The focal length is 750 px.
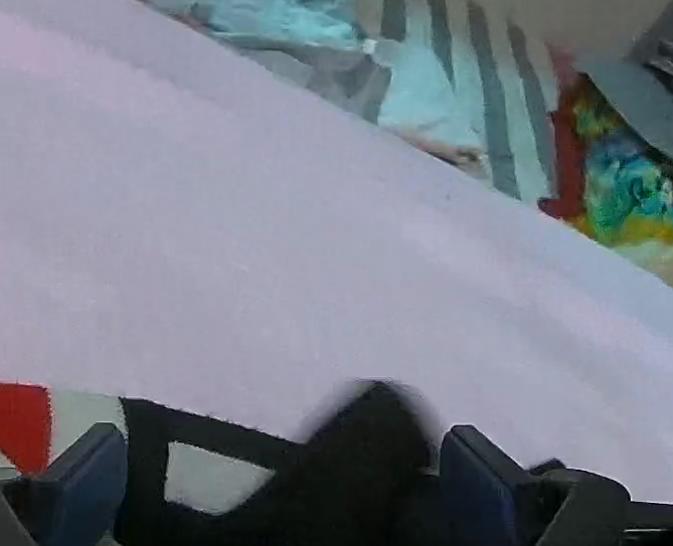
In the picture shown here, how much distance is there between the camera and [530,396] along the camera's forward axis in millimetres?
310

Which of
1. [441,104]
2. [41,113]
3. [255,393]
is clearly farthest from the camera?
[441,104]

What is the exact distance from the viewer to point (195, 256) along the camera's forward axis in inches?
10.91

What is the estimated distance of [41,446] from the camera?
0.181 meters

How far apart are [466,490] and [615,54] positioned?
1815 mm

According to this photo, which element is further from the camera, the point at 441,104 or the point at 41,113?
the point at 441,104

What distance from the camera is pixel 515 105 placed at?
1327 millimetres

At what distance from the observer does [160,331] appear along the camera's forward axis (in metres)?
0.247

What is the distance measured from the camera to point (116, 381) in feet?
0.740

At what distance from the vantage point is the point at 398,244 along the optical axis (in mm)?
339

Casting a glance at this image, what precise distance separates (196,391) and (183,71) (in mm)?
182

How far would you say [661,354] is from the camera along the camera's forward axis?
0.384 m

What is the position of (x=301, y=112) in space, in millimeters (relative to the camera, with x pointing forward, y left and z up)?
(376, 17, 81)

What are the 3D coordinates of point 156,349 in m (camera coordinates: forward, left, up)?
(0.242, 0.059, -0.025)

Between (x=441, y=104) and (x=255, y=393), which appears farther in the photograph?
(x=441, y=104)

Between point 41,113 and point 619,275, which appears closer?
point 41,113

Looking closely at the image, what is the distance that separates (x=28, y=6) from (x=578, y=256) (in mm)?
322

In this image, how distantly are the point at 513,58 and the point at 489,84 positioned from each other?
0.205m

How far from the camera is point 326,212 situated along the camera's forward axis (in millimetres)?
329

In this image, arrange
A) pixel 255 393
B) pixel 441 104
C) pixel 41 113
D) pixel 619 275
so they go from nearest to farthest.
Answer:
1. pixel 255 393
2. pixel 41 113
3. pixel 619 275
4. pixel 441 104

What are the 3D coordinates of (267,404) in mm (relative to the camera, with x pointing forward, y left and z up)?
(246, 23, -44)

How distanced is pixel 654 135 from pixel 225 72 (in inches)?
36.56

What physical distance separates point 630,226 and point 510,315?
0.798 m
